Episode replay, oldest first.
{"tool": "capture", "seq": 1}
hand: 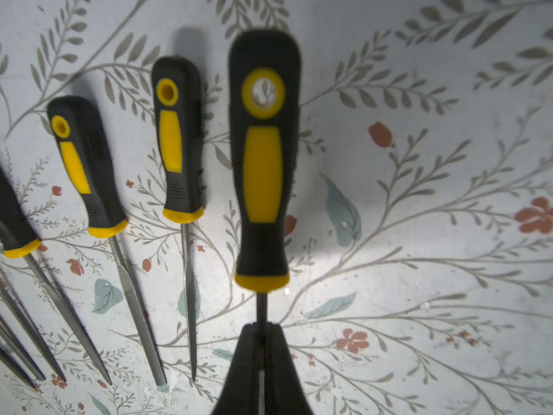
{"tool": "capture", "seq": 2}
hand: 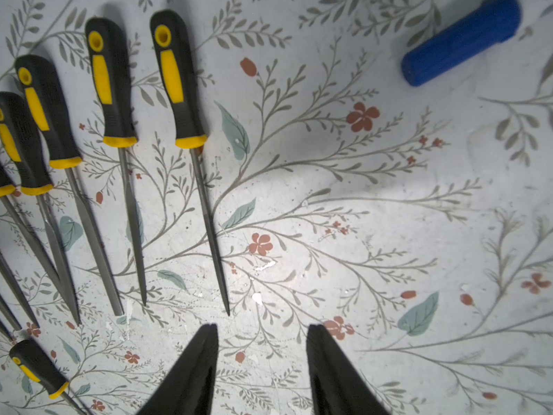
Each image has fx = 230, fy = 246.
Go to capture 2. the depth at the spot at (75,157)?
14.8 cm
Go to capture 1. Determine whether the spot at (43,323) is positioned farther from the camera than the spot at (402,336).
yes
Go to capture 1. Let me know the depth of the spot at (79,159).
10.1 cm
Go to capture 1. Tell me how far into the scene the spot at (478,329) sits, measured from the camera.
11.3 cm
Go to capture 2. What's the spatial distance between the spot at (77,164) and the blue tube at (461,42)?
21.8 cm
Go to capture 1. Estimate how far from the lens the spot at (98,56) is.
9.8 cm
